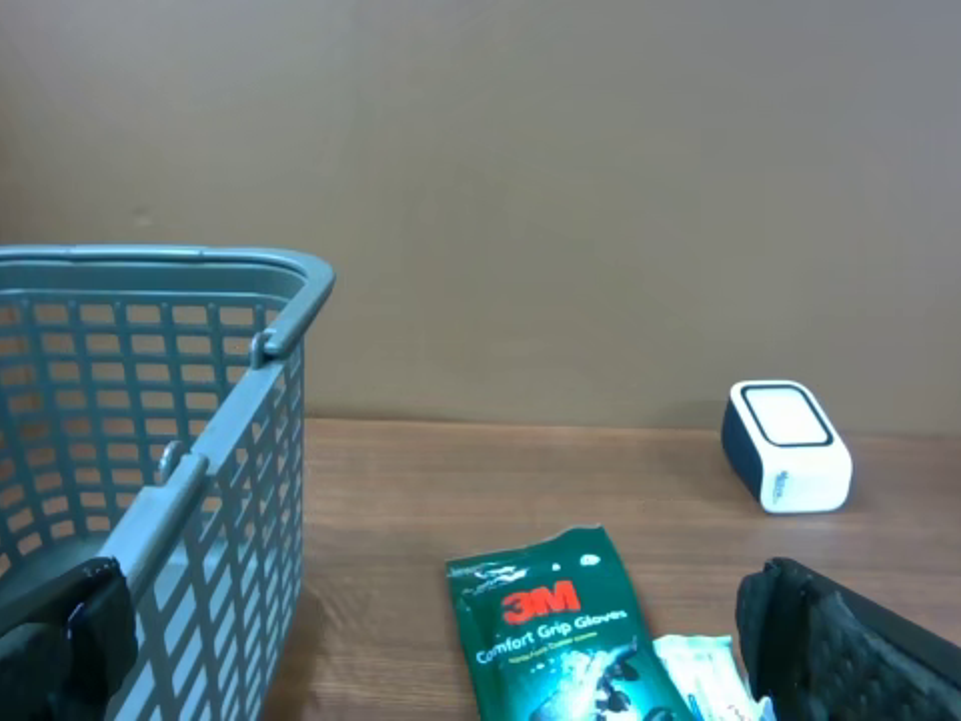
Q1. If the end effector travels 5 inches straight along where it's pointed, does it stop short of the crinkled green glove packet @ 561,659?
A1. Yes.

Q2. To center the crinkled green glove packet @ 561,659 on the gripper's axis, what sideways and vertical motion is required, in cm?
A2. Move 7.8 centimetres to the right and 30.3 centimetres down.

